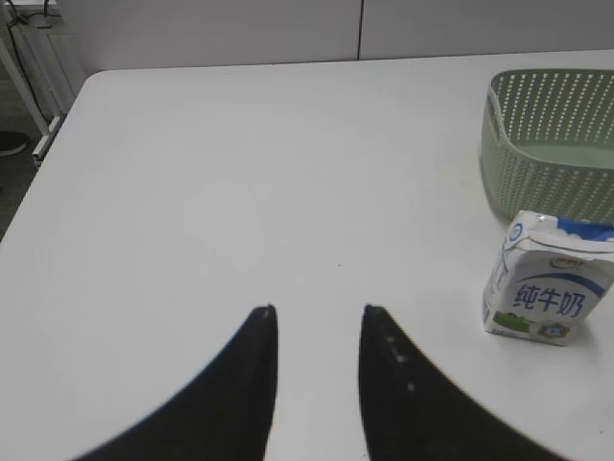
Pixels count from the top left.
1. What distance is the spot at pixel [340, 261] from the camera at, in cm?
42.6 cm
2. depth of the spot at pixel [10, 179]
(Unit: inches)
60.6 in
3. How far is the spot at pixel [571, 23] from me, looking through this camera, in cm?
68.2 cm
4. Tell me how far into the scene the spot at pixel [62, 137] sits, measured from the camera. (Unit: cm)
56.0 cm
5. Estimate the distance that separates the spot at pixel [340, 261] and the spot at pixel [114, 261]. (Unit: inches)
8.0 in
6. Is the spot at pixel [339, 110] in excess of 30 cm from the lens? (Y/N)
Y
